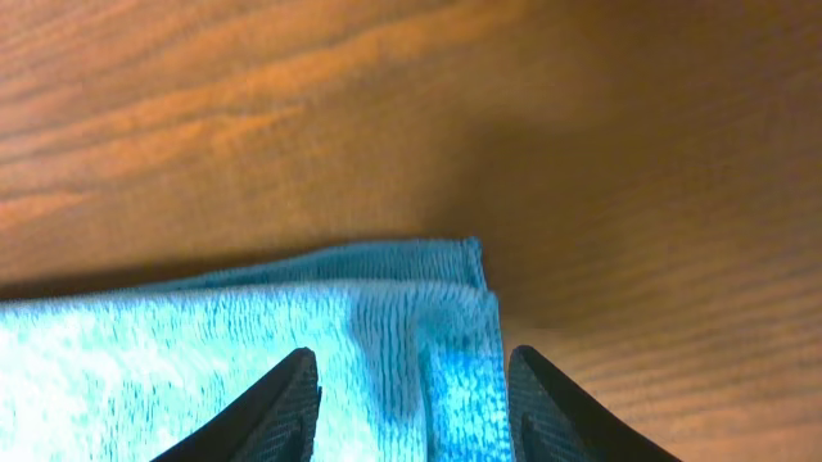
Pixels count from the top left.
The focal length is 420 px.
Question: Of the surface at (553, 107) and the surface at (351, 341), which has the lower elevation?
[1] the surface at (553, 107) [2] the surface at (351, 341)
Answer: 1

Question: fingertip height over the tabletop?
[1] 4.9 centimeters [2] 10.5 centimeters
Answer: 1

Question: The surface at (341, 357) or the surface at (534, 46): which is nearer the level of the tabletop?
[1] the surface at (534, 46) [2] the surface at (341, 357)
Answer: 1

